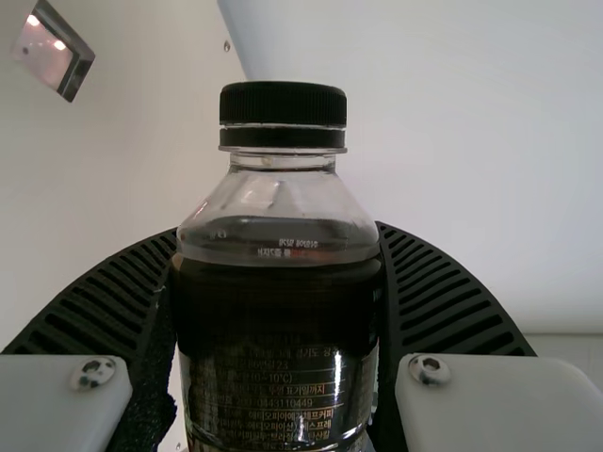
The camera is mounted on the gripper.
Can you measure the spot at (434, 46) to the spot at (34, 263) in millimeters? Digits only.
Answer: 540
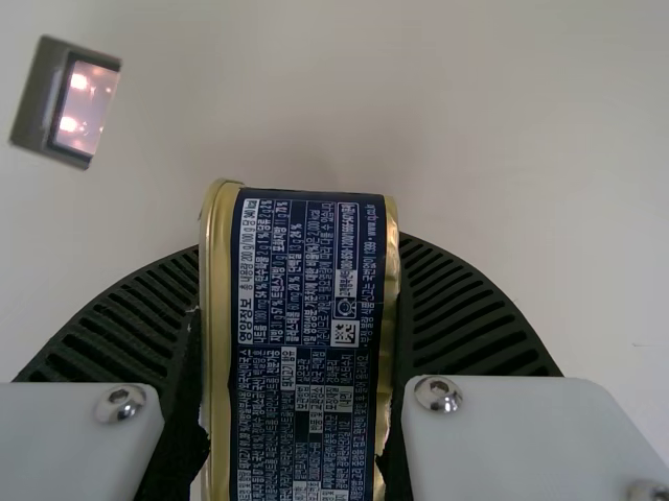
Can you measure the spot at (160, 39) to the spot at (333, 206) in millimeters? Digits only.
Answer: 169
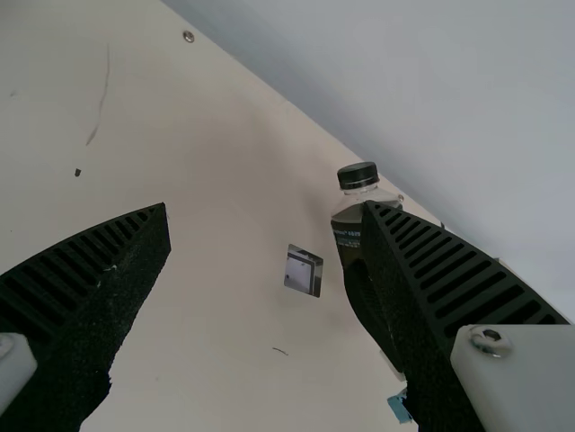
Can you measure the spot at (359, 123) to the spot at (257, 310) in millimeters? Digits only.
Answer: 358
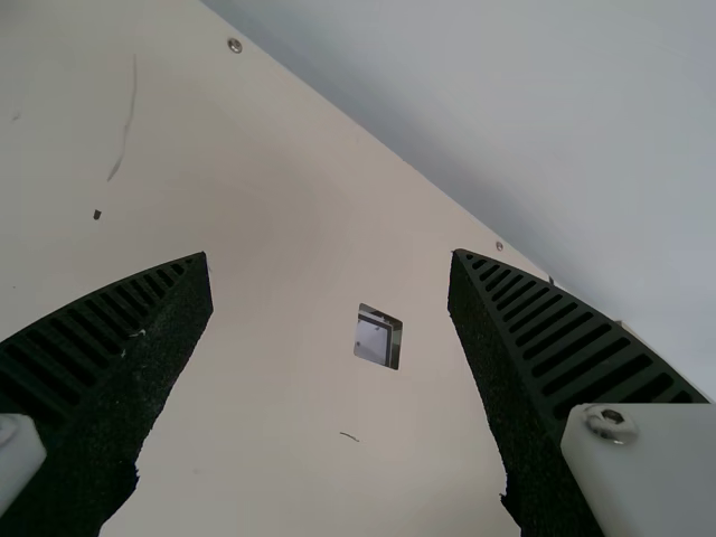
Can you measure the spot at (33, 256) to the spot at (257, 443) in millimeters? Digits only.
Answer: 191
